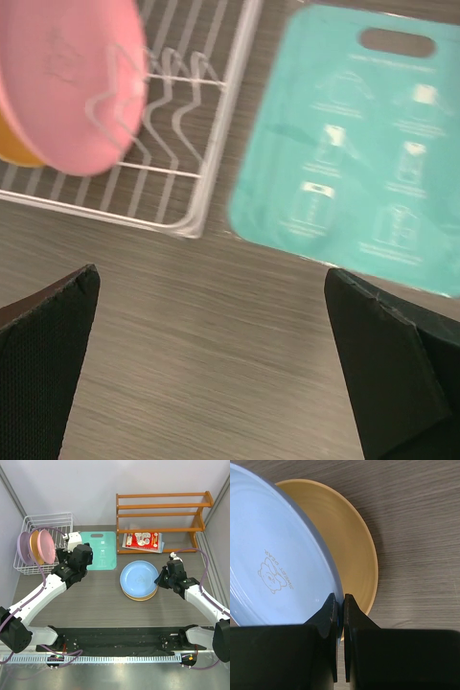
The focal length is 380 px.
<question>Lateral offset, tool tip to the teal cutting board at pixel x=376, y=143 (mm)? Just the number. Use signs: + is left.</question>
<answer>-163</answer>
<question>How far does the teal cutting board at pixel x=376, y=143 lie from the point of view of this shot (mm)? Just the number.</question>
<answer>387</answer>
